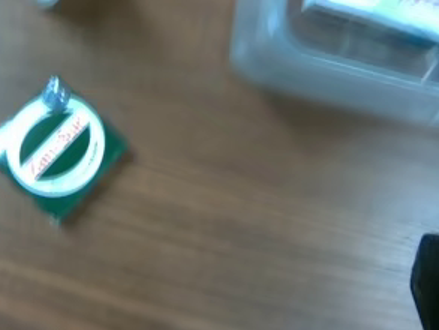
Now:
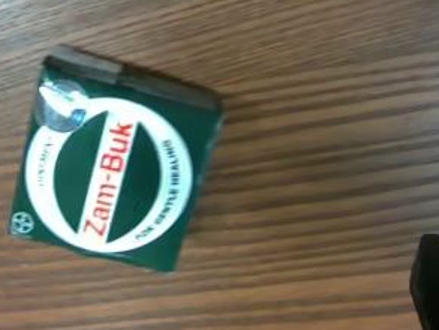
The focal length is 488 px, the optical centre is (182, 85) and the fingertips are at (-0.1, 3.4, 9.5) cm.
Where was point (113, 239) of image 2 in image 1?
[40, 179]
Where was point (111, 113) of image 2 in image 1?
[77, 112]
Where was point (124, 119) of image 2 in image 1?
[82, 118]
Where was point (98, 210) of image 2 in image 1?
[42, 159]
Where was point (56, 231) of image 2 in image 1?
[9, 161]
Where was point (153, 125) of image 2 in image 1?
[95, 128]
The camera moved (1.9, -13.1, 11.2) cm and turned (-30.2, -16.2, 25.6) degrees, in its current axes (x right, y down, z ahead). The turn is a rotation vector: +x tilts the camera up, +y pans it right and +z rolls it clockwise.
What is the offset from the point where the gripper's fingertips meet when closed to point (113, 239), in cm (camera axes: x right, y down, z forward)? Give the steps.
In image 1: (40, 179)
Lens distortion: small
With the camera's turn undone = (40, 179) rotated by (30.2, 16.2, -25.6) degrees = (175, -56)
Disparity in y = -56 - 239 = -295 px
Pixels from centre = -56 - 85 = -141 px
Depth = (focal length * move down - pixels from centre * move ahead) / disparity = (488 * (-13.1) - (-141) * 11.2) / (-295) = (-6392.8 - (-1579.2)) / (-295) = -4813.6 / (-295) = 16.3 cm
Right of the camera = (x - centre x) * depth / focal length = (113 - 182) * 16.3 / 488 = -2.3 cm
Down from the camera = (y - centre y) * depth / focal length = (239 - 85) * 16.3 / 488 = 5.1 cm
From the fingertips = (right, down, depth) - fingertips = (-2.3, 5.1, 16.3) - (-0.1, 3.4, 9.5) = (-2.2, 1.7, 6.8) cm
Between the fingers? no
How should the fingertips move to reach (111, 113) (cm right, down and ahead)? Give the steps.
In image 1: (77, 112)
Lens distortion: small
With the camera's turn undone = (77, 112) rotated by (30.2, 16.2, -25.6) degrees = (174, -137)
Disparity in y = -137 - 113 = -250 px
Pixels from centre = -137 - 85 = -222 px
Depth = (focal length * move down - pixels from centre * move ahead) / disparity = (488 * (-13.1) - (-222) * 11.2) / (-250) = (-6392.8 - (-2486.4)) / (-250) = -3906.4 / (-250) = 15.6 cm
Right of the camera = (x - centre x) * depth / focal length = (111 - 182) * 15.6 / 488 = -2.3 cm
Down from the camera = (y - centre y) * depth / focal length = (113 - 85) * 15.6 / 488 = 0.9 cm
From the fingertips = (right, down, depth) - fingertips = (-2.3, 0.9, 15.6) - (-0.1, 3.4, 9.5) = (-2.2, -2.5, 6.1) cm
Between the fingers? no
